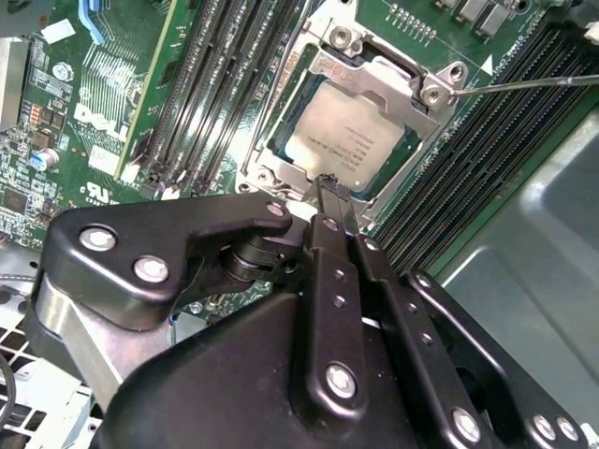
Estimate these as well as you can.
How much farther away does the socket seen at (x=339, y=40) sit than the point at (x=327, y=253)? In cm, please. roughly 4.3 centimetres
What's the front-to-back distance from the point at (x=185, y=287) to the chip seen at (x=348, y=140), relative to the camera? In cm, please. roughly 6.7 centimetres
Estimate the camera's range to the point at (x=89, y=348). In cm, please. roughly 6.7 centimetres
